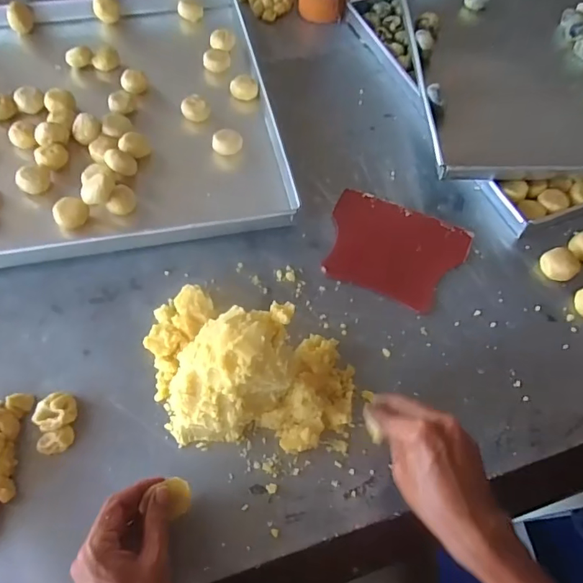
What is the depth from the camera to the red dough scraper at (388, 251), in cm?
59.8
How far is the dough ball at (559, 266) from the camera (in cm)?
58.8
